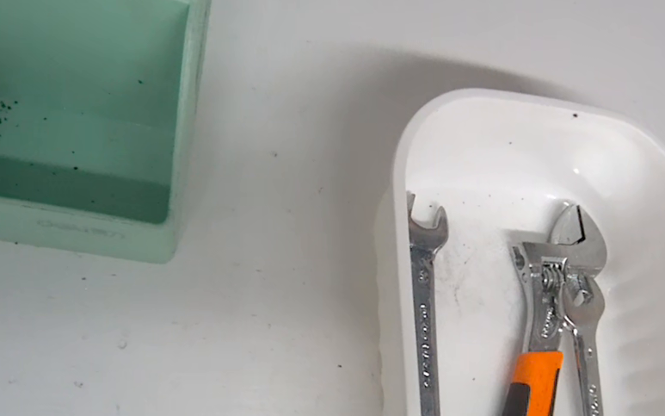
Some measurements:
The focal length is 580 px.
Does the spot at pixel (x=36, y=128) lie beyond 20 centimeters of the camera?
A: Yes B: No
A
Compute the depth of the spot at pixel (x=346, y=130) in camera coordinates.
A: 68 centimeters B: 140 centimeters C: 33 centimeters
C
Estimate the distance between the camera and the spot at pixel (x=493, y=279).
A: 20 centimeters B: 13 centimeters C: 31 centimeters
C
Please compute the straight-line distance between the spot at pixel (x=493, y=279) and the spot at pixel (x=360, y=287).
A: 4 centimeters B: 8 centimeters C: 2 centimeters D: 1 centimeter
B
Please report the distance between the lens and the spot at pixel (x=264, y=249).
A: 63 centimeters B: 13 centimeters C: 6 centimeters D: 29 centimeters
D
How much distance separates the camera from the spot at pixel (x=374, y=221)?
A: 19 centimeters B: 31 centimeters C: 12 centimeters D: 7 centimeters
B
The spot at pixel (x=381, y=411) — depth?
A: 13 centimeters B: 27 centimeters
B
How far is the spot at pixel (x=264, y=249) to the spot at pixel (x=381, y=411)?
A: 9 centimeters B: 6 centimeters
A
